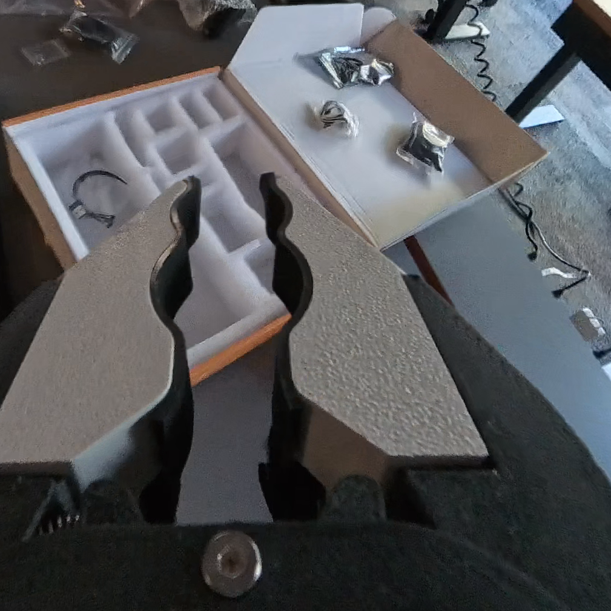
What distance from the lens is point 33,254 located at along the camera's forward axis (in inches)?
20.20

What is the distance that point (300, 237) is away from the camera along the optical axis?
0.350 feet

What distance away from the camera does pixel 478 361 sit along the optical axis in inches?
3.33

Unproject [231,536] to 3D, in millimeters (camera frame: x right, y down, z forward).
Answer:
(-9, 24, 57)

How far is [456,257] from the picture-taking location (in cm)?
70.5

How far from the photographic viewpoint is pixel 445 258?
69.8cm

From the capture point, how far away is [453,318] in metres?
0.091

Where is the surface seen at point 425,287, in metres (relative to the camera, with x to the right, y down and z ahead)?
(0.022, -0.005, 0.097)

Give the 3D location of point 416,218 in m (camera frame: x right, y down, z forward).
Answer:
(0.136, -0.117, 0.621)

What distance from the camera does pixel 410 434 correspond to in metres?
0.073

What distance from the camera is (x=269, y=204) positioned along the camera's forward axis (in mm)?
122

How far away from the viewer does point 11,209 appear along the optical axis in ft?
1.713
